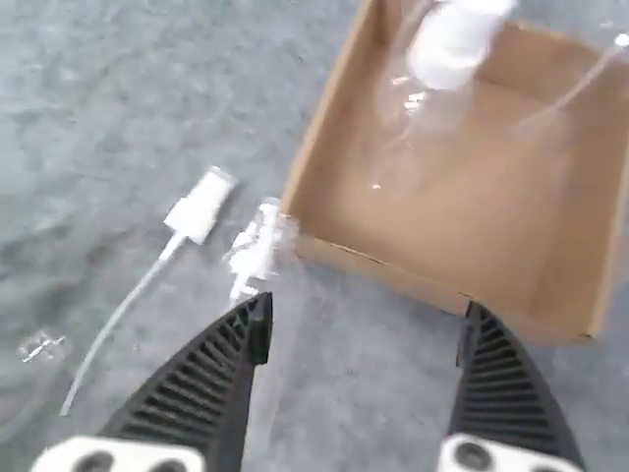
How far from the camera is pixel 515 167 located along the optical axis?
28.4 centimetres

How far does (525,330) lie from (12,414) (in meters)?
0.270

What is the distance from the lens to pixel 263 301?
12.5 cm

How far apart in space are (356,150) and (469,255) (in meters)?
0.096

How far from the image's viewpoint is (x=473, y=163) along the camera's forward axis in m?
0.285

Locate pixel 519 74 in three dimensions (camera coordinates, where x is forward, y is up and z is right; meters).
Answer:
(0.284, 0.104, 0.125)

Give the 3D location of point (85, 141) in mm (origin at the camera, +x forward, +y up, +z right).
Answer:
(281, 60, -150)

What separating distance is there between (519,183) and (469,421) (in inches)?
9.00

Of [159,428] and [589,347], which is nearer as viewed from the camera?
[159,428]

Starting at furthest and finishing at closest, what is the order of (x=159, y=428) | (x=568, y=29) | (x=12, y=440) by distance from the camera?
(x=568, y=29) → (x=12, y=440) → (x=159, y=428)

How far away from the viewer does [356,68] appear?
271 millimetres

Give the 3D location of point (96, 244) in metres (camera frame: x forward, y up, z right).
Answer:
(0.261, -0.004, -0.132)

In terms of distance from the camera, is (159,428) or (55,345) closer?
(159,428)

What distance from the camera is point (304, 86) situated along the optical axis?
0.300m

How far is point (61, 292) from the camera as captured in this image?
0.252 meters

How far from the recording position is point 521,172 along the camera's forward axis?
283 mm

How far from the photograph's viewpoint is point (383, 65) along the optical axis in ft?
0.977

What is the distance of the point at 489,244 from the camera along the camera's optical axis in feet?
0.889

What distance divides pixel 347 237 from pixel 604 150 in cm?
15.1

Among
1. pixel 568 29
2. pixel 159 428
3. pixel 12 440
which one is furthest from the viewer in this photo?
pixel 568 29

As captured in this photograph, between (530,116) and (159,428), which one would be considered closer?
(159,428)

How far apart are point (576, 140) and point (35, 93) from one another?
1.149 feet

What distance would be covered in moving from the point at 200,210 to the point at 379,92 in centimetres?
13.9
